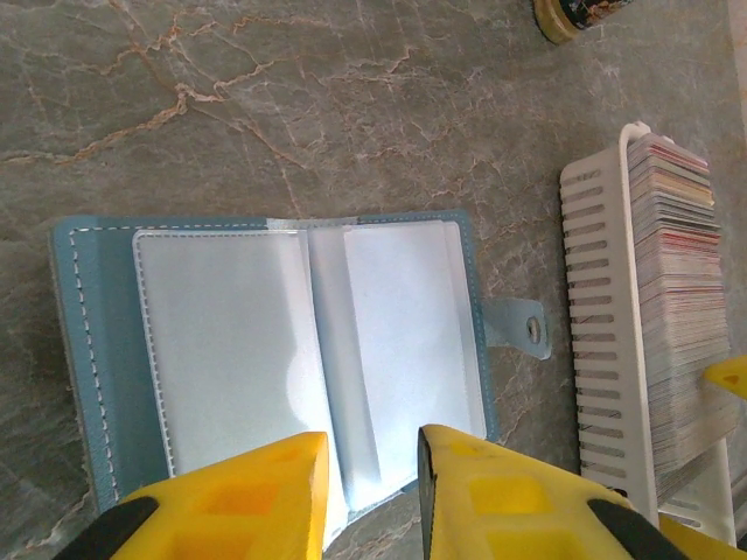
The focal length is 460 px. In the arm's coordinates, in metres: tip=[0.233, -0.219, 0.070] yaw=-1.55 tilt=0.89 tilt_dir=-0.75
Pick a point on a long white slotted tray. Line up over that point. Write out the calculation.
Long white slotted tray: at (601, 328)
Spot straight below the gripper: (262, 422)
Offset right in the image: about 0.181 m
Offset up in the image: about 0.028 m
Image right, in the arm's axes = (cos(yaw), sin(yaw)) = (cos(-1.55), sin(-1.55)) = (0.021, -1.000)
Image up, in the arm's axes = (-sin(yaw), cos(yaw)) = (1.000, 0.021)
Move = offset right * image right + offset up * image up = 0.181 * (0.021, -1.000) + 0.028 * (1.000, 0.021) = (0.032, -0.180) m
Target = tip + move = (0.233, -0.219) + (0.032, -0.180) = (0.265, -0.399) m
Distance to move = sqrt(0.032^2 + (-0.180)^2) = 0.183 m
Lined up already (within 0.02 m)? 0.183 >= 0.02, so no
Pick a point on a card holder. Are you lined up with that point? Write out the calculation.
Card holder: at (281, 338)
Spot straight below the gripper: (262, 422)
Offset right in the image: about 0.005 m
Offset up in the image: about 0.024 m
Image right, in the arm's axes = (cos(yaw), sin(yaw)) = (cos(-1.55), sin(-1.55)) = (0.021, -1.000)
Image up, in the arm's axes = (-sin(yaw), cos(yaw)) = (1.000, 0.021)
Move = offset right * image right + offset up * image up = 0.005 * (0.021, -1.000) + 0.024 * (1.000, 0.021) = (0.024, -0.004) m
Target = tip + move = (0.233, -0.219) + (0.024, -0.004) = (0.257, -0.223) m
Distance to move = sqrt(0.024^2 + (-0.004)^2) = 0.024 m
Lined up (within 0.02 m)? 0.024 >= 0.02, so no
